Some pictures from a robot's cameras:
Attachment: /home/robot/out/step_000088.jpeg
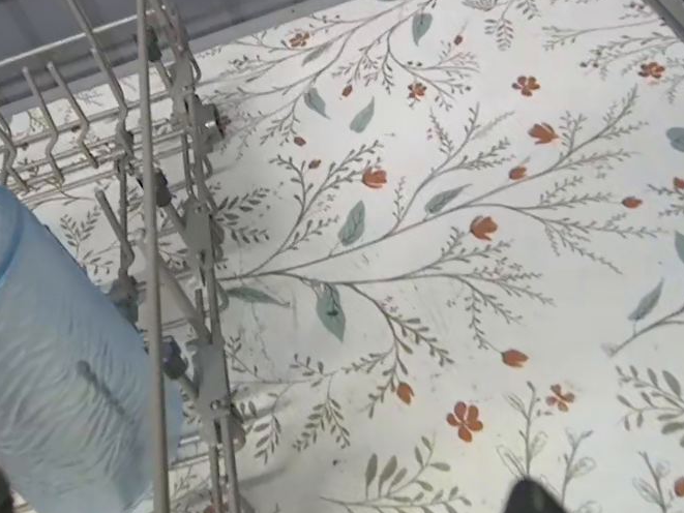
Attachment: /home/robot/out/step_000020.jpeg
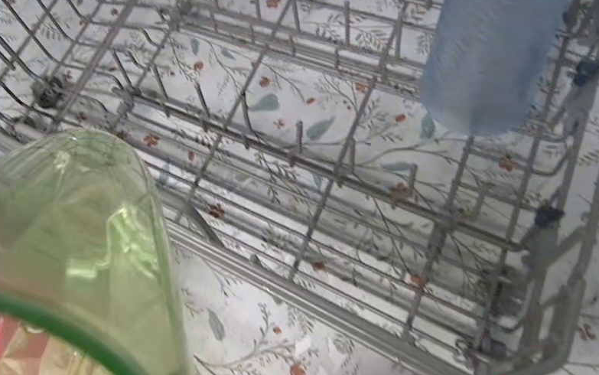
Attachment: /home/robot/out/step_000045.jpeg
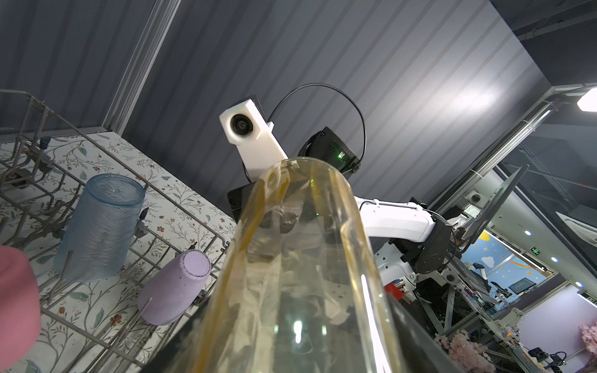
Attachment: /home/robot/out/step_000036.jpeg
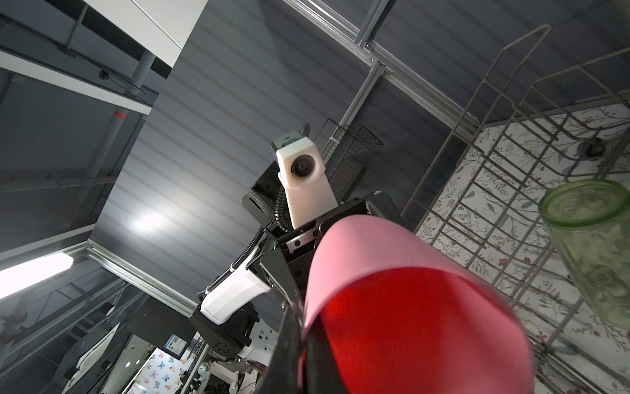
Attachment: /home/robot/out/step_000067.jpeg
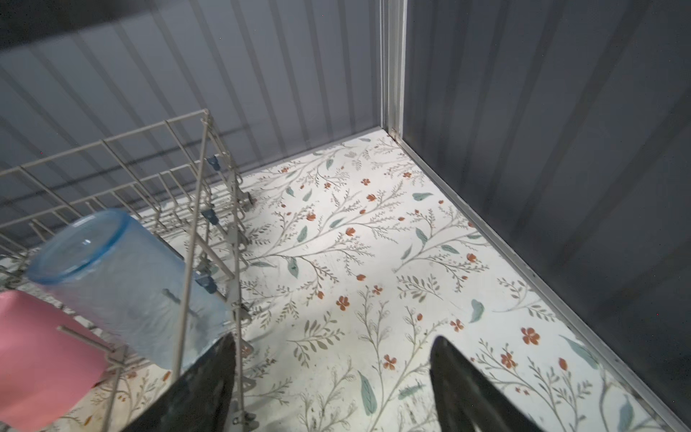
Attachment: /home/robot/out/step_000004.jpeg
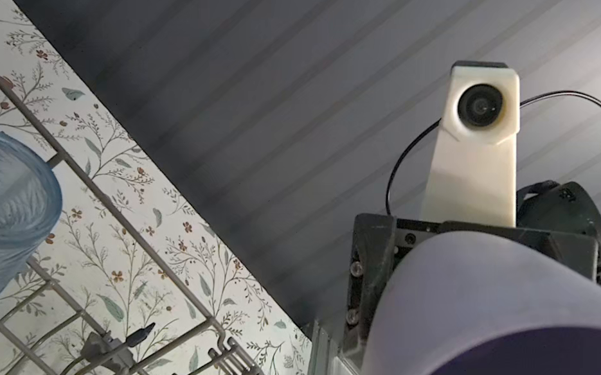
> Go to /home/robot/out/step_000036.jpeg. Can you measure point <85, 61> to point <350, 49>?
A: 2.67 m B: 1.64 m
A
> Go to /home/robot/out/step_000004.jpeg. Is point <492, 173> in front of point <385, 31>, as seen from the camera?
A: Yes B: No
A
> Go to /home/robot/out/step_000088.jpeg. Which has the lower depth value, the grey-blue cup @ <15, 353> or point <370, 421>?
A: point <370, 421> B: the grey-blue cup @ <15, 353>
B
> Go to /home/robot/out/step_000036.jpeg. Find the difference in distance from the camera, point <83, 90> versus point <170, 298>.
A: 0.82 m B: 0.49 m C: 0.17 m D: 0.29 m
A
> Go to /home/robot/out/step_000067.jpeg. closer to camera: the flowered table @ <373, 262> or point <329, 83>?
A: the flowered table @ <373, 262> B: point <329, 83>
A
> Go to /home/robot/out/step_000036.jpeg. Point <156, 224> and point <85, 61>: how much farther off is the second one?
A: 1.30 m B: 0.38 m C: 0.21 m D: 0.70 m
A
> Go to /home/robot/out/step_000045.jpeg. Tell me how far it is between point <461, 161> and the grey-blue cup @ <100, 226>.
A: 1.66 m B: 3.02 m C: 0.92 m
C
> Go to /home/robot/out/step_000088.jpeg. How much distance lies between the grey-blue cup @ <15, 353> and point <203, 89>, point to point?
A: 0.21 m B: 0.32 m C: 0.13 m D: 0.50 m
B
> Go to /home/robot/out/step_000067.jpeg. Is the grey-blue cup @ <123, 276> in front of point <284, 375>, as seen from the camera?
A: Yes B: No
A
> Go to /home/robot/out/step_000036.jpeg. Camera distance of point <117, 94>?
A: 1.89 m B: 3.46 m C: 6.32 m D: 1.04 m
A
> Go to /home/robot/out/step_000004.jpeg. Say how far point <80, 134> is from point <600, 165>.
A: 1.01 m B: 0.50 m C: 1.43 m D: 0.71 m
D
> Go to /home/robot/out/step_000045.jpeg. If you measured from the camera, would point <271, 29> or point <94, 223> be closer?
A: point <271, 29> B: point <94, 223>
B
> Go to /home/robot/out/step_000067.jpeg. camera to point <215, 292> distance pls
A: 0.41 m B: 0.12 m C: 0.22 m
C
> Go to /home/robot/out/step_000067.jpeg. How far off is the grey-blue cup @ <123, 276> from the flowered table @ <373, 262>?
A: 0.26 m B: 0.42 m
A
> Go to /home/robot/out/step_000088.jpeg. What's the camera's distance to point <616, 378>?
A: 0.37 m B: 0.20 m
A
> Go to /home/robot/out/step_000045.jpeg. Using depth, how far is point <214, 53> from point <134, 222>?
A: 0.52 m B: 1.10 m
A
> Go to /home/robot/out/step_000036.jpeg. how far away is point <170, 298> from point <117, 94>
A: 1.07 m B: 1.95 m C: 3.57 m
B
